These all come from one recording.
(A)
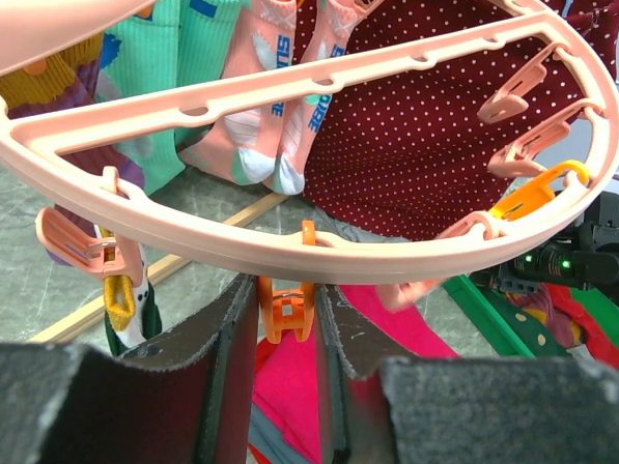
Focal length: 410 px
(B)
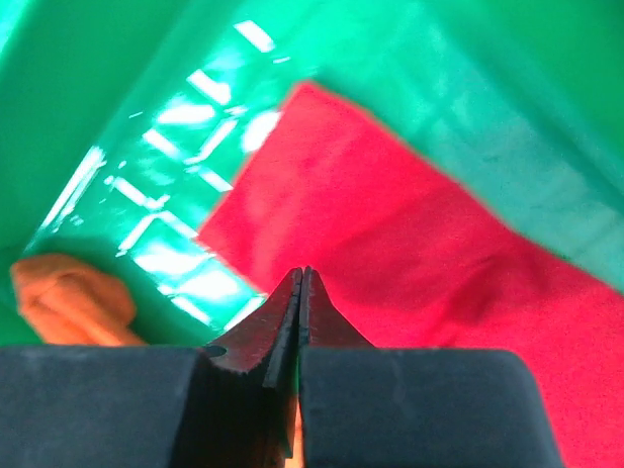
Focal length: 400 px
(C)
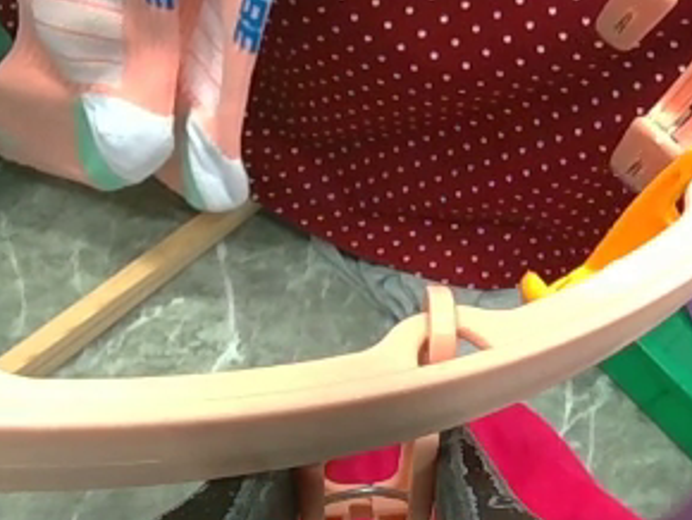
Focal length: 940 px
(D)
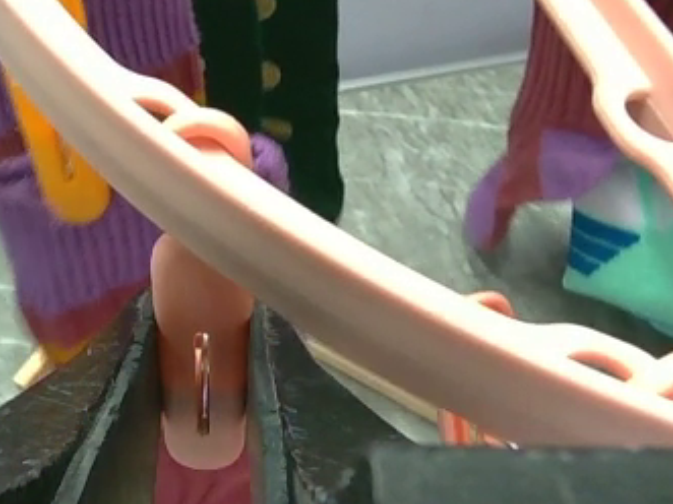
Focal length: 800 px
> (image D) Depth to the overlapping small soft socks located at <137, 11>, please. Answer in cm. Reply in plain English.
Roughly 16.4 centimeters.
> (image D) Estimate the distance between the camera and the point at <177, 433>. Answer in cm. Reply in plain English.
The camera is 13.2 centimeters from the point at <177, 433>.
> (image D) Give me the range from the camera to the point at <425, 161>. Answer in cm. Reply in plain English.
Maybe 66.5 centimeters.
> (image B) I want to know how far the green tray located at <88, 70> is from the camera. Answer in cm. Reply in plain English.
Somewhere near 12.0 centimeters.
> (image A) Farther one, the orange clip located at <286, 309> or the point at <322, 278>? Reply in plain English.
The more distant is the orange clip located at <286, 309>.
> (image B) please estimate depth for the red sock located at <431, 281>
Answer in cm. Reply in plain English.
Approximately 15.7 centimeters.
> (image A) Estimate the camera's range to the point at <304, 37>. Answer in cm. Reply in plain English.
39.7 centimeters, roughly.
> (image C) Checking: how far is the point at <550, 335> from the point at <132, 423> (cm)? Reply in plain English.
Looks like 5.4 centimeters.
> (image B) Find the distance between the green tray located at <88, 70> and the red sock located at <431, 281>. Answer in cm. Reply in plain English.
Straight line: 13.9 centimeters.
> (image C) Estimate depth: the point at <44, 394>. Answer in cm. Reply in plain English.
That's 9.7 centimeters.
